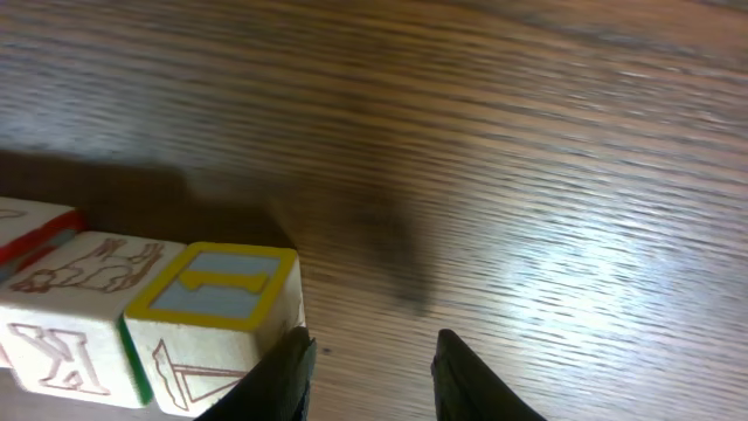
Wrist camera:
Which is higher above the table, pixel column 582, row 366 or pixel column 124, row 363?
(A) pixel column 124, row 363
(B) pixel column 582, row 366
A
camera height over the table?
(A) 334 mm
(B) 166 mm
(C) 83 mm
C
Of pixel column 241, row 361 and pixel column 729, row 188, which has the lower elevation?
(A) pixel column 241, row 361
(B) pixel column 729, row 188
B
